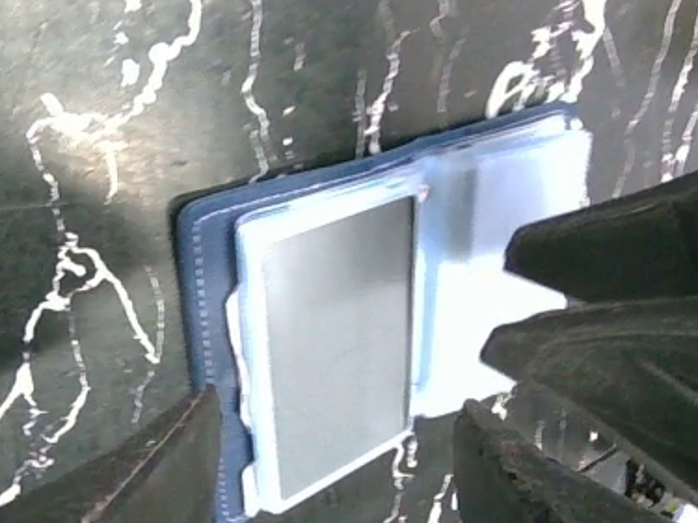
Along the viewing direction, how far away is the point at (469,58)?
Close to 22.2 centimetres.
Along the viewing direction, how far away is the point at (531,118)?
Close to 24.9 centimetres.
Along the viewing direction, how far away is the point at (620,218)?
Close to 19.4 centimetres.
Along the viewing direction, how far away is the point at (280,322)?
Close to 19.0 centimetres.
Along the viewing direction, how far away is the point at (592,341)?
Close to 17.9 centimetres.
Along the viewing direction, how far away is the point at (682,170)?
Close to 35.1 centimetres.
